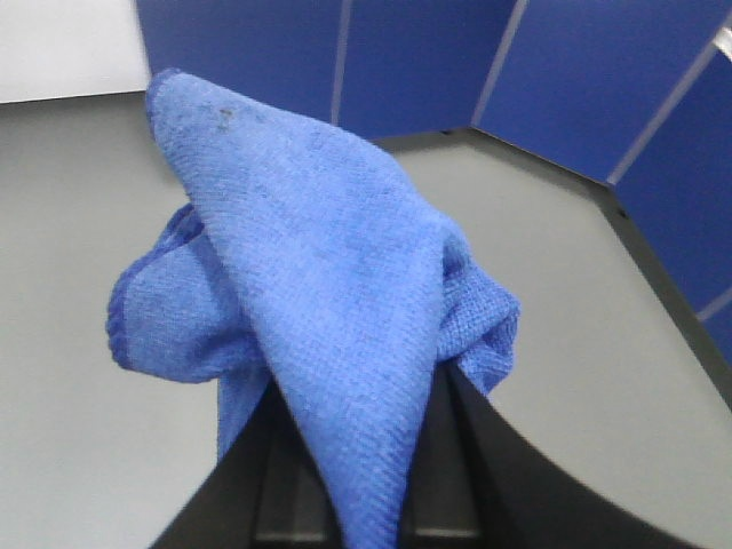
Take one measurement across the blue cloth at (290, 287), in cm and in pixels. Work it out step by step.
Actual size: about 6.7 cm
Edge pixels: (218, 399), (380, 149)
Apparent size = sqrt((380 - 218)^2 + (399 - 149)^2) = 298 px
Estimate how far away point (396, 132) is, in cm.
148.7
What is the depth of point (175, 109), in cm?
13.4
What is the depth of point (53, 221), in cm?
131.2
